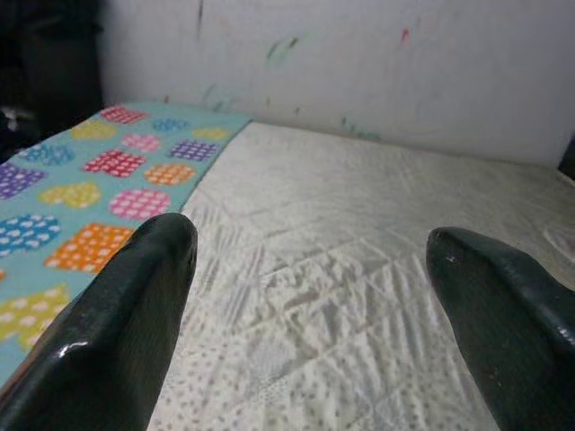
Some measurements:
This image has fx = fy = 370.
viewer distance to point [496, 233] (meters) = 0.917
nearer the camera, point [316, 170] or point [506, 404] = point [506, 404]
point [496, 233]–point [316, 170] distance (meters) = 0.511
